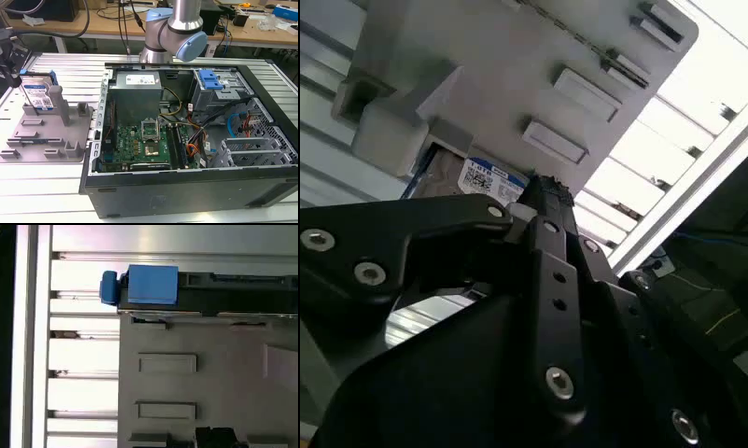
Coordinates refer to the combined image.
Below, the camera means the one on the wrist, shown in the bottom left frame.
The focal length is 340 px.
The fixture near (235, 387) and the disk near (215, 291): which of them is farther from the lens?
fixture
Pixel (240, 346) and pixel (192, 273): which of them is farther from the lens?
pixel (240, 346)
Pixel (165, 310) and pixel (22, 410): which of them is farther from the lens?
pixel (22, 410)
the depth at pixel (41, 314), in inches? Just the number.
13.9
Give the depth of pixel (168, 438) relative to the camera. Use inches. Just the number.
12.9
What distance separates pixel (140, 338) from the camera, in inches? Just the number.
13.1
